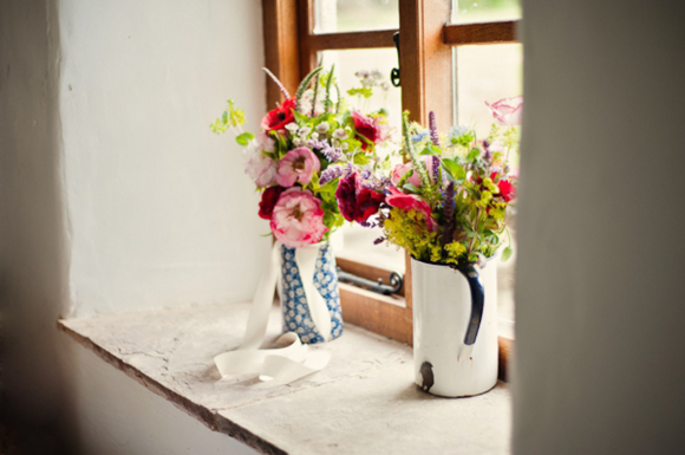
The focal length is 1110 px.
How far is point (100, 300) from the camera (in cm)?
178.6
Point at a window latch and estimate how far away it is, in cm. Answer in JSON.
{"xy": [373, 284], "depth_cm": 171.7}
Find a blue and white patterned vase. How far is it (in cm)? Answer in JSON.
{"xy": [299, 294], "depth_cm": 160.3}
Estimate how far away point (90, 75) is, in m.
1.719
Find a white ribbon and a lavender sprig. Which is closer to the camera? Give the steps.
White ribbon: pixel (289, 342), depth ≈ 161.0 cm
Lavender sprig: pixel (449, 214), depth ≈ 134.1 cm
Comparison: 134.1 < 161.0
Closer: lavender sprig
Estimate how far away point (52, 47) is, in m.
1.701
